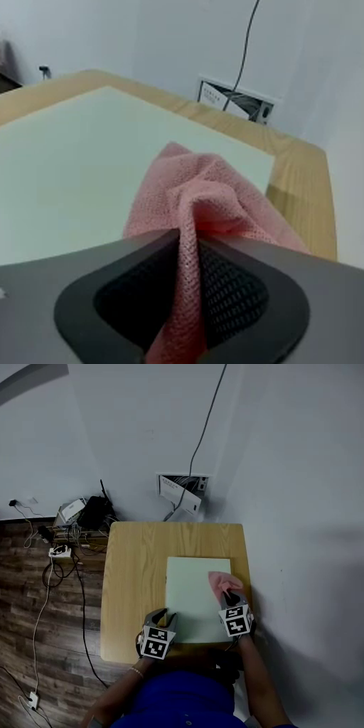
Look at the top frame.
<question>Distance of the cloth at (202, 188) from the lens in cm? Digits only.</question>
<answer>12</answer>
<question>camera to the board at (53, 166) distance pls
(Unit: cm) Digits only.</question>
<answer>15</answer>
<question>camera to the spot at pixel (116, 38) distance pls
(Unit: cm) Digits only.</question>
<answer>85</answer>
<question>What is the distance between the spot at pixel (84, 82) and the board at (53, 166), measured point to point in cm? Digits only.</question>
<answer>37</answer>
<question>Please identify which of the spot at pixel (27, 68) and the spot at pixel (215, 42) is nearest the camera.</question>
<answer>spot at pixel (215, 42)</answer>
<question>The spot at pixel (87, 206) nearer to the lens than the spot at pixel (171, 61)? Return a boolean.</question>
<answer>true</answer>
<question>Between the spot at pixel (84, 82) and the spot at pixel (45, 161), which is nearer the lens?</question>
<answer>spot at pixel (45, 161)</answer>
